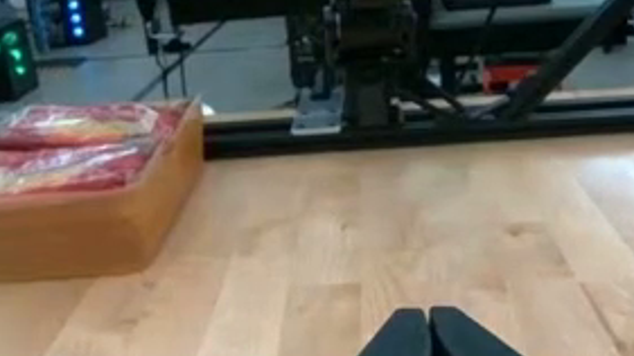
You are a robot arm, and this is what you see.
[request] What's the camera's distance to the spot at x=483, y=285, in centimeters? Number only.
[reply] 46.7
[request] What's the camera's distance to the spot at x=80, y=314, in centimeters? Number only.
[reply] 48.4
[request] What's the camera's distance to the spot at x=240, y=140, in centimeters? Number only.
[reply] 75.9
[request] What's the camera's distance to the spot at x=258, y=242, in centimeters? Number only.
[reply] 56.2
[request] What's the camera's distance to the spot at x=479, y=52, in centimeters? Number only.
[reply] 107.3
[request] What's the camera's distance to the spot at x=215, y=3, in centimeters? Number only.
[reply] 111.1
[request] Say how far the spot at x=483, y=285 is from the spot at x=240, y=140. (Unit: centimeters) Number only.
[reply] 36.3
